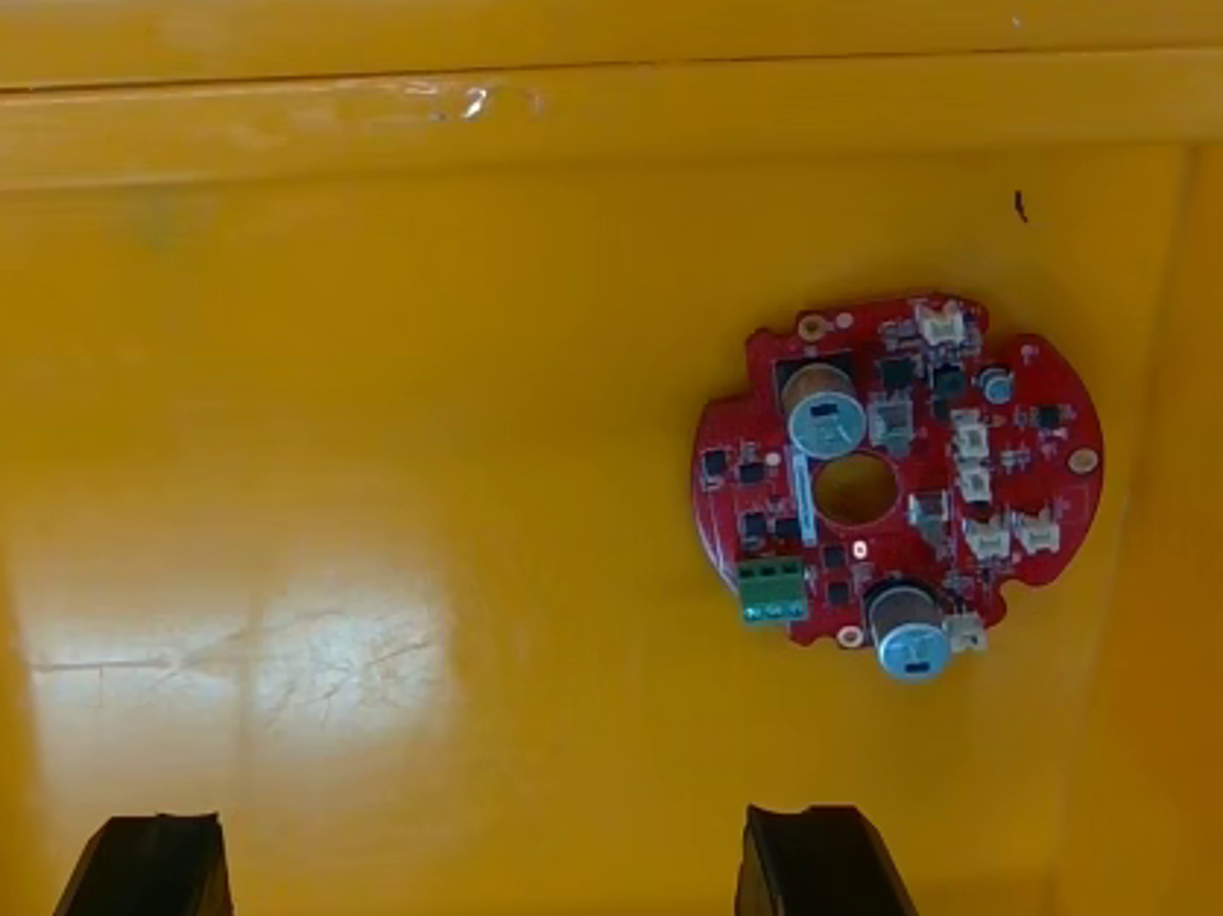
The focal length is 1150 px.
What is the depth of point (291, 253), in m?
0.25
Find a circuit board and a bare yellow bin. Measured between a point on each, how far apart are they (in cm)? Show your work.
Circuit board: at (841, 460), depth ≈ 26.2 cm
Bare yellow bin: at (314, 57), depth ≈ 16.9 cm
Gap in the image plane ≈ 12.8 cm
Depth gap = 26.2 - 16.9 = 9.3 cm
Distance = √(gap in the image plane² + depth gap²) = √(12.8² + 9.3²) = 15.8 cm
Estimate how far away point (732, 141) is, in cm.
17.6
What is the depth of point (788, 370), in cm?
25.5
